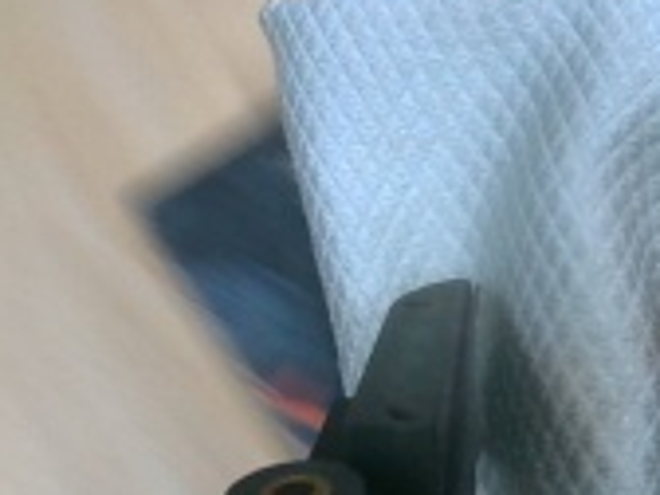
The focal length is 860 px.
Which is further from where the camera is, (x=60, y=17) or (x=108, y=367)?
(x=60, y=17)

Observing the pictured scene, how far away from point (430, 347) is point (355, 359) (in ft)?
0.072

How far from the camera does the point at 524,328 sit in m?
0.085

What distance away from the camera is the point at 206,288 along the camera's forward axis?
5.37 inches

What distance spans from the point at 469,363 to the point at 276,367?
0.172 ft

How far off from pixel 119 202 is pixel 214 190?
15 millimetres

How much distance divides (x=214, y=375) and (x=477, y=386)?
2.19 inches

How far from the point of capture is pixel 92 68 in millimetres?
155

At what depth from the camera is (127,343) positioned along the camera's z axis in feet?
0.447

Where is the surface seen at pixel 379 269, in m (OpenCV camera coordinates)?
(0.006, 0.002, 0.097)

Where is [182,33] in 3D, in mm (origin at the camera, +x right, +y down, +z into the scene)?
(-24, -36, 154)

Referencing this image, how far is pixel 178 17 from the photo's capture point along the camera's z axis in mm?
155

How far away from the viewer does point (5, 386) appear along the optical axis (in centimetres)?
13.8

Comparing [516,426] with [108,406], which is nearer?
[516,426]

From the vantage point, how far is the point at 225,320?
5.28 inches

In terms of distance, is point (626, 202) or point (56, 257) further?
point (56, 257)

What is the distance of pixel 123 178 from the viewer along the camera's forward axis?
0.480 ft

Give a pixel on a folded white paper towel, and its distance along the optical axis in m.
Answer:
(548,119), 0.091 m
